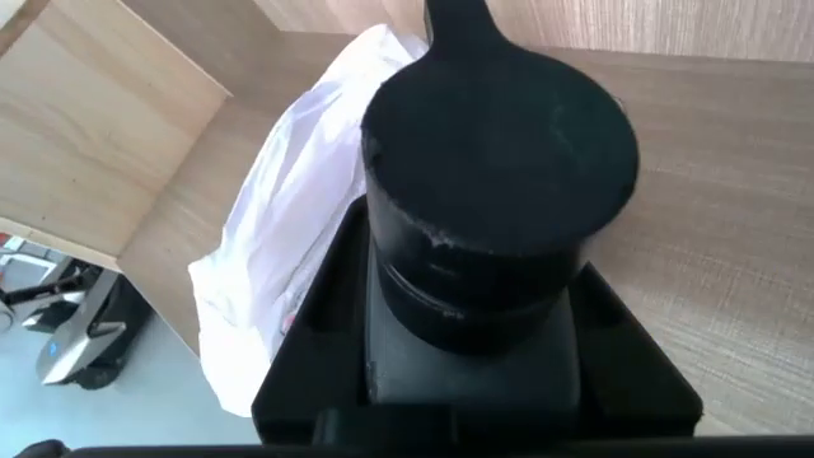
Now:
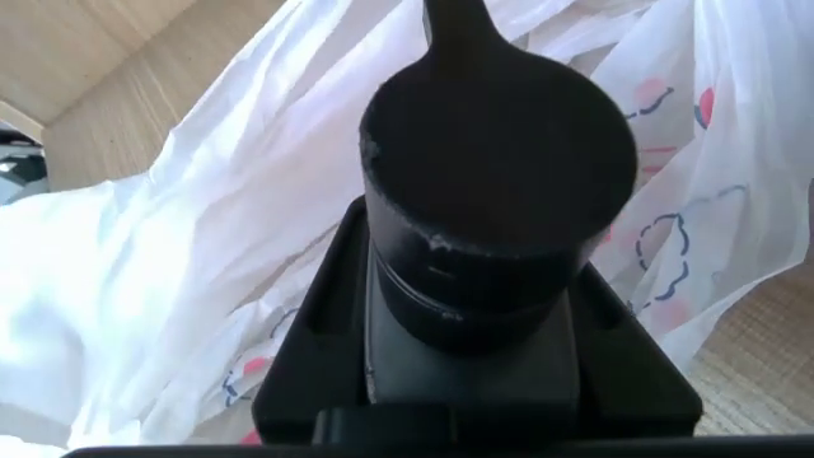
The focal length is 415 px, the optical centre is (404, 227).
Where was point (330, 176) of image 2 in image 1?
[298, 226]
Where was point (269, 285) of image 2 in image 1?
[285, 286]
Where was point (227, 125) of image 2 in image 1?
[246, 217]
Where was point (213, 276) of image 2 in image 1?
[258, 289]
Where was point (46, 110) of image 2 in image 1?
[112, 248]
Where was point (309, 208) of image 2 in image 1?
[293, 244]
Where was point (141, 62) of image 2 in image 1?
[167, 200]
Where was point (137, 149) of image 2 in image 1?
[188, 249]
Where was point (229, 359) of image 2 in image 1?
[277, 322]
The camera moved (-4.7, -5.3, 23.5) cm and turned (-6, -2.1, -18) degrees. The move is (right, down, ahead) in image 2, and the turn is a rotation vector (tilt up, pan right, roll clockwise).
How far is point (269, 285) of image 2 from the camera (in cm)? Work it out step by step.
Match in image 1: (285, 286)
Lens distortion: small
Corrected for the turn = (285, 286) rotated by (6, 2.1, 18) degrees = (296, 206)
Shift in y = 206 - 285 = -79 px
Pixels from centre = 206 - 227 = -21 px
Depth = (focal length * move down - pixels from centre * move ahead) / shift = (415 * (-5.3) - (-21) * 23.5) / (-79) = (-2199.5 - (-493.5)) / (-79) = -1706 / (-79) = 21.6 cm
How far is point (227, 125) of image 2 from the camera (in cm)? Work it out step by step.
Match in image 1: (246, 217)
Lens distortion: small
Corrected for the turn = (246, 217) rotated by (6, 2.1, 18) degrees = (278, 128)
Shift in x = 278 - 227 = 51 px
Pixels from centre = 278 - 404 = -126 px
Depth = (focal length * move right - pixels from centre * move ahead) / shift = (415 * (-4.7) - (-126) * 23.5) / 51 = (-1950.5 - (-2961)) / 51 = 1010.5 / 51 = 19.8 cm
